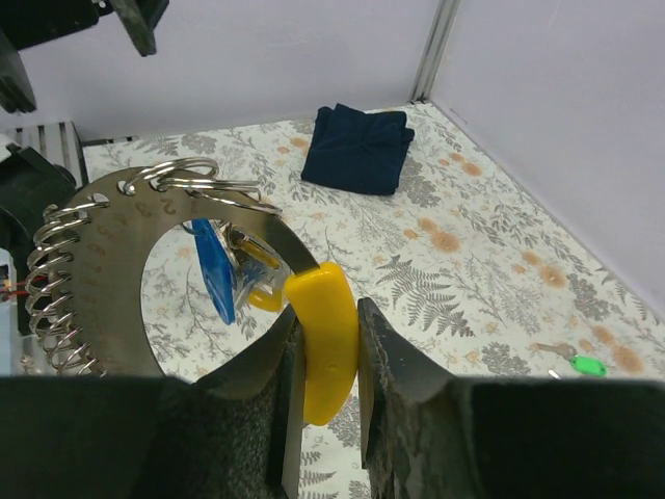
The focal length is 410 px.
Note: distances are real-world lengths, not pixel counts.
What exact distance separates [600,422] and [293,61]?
0.845 m

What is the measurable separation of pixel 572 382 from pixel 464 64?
93.7 cm

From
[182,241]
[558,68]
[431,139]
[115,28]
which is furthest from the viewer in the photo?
[431,139]

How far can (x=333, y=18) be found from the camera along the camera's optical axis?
2.460 feet

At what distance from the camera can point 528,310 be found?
0.572 meters

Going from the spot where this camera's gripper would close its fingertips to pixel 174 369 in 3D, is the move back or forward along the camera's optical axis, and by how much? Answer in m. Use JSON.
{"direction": "forward", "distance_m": 0.289}

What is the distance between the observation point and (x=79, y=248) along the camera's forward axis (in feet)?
0.324

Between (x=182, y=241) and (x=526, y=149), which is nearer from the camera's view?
(x=182, y=241)

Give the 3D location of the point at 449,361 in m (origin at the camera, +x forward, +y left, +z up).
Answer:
(0.499, -0.139, -0.132)

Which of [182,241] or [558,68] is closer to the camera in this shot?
[182,241]

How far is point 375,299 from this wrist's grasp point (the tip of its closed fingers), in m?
0.397

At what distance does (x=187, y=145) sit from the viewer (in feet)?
2.265

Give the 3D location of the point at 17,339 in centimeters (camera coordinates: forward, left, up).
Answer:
(43.1, 34.2, -9.2)

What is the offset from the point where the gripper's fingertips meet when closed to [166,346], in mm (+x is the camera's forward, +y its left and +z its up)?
(305, 189, -85)

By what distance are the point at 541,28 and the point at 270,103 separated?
50.6cm

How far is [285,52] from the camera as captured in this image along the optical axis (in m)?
0.757

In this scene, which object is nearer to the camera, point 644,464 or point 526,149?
point 644,464

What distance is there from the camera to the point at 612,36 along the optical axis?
586mm

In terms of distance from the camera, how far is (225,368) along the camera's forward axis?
8.3 cm

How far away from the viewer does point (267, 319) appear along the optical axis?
19.59 inches

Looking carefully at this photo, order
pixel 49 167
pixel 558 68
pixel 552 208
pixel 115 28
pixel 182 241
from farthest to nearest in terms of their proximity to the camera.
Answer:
pixel 552 208 → pixel 558 68 → pixel 115 28 → pixel 182 241 → pixel 49 167

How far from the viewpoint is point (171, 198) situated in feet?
0.297

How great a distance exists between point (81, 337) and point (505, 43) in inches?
33.35

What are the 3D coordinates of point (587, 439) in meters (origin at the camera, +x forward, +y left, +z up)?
(0.031, -0.019, -0.014)

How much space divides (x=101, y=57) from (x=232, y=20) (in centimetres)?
21.7

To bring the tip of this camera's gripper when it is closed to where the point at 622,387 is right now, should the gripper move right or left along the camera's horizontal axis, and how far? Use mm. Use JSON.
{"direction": "right", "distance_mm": 25}

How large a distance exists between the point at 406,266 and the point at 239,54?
48.4cm
